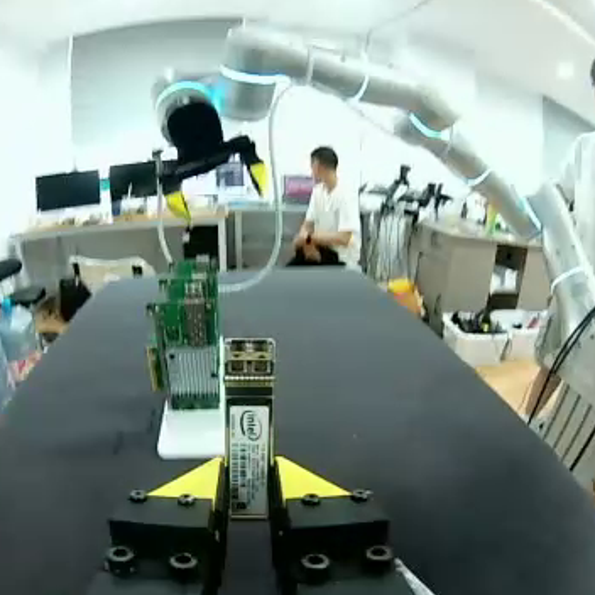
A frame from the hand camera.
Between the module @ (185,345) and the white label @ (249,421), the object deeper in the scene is the module.
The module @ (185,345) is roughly 0.06 m across.
